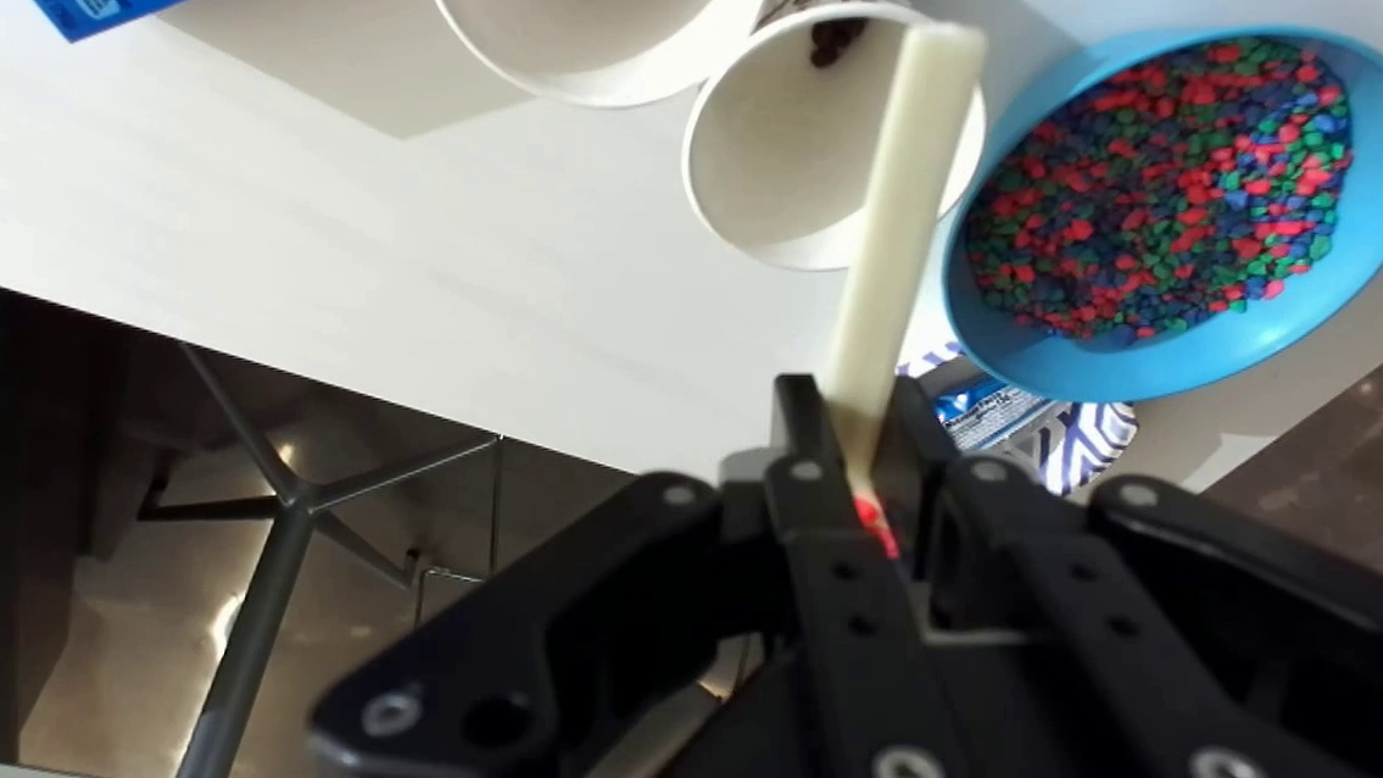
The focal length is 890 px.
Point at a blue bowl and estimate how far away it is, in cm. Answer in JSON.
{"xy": [1092, 371], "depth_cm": 40.7}
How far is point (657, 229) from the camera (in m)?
0.417
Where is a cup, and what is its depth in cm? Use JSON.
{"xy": [604, 20], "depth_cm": 27.6}
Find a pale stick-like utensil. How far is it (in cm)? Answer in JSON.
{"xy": [941, 48], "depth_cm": 12.4}
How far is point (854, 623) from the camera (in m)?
0.089
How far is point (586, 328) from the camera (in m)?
0.458
